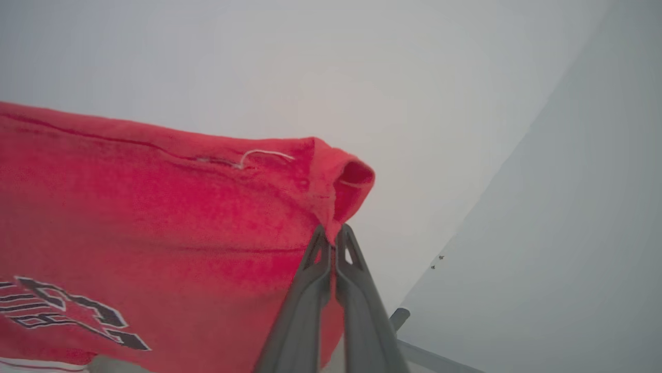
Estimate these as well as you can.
> What depth does the camera see pixel (590, 240) at, in centimetres? Answer in JSON.
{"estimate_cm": 42.2}
> Depth of the plain pale wall at (362, 62) from the viewer, in centimetres? Answer in JSON.
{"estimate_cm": 37.0}
> Estimate the distance from the camera to pixel (571, 247). Use centimetres. Answer in JSON.
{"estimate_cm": 43.8}
> How far is the plain pale wall at (362, 62) to pixel (320, 65), in centimetres? Answer in JSON.
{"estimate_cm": 6.4}
> Under 90 centimetres from the camera, pixel (320, 65)? Answer in JSON.
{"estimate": true}
> Find the depth of pixel (611, 37). Use centimetres. Answer in JSON.
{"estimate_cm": 28.4}
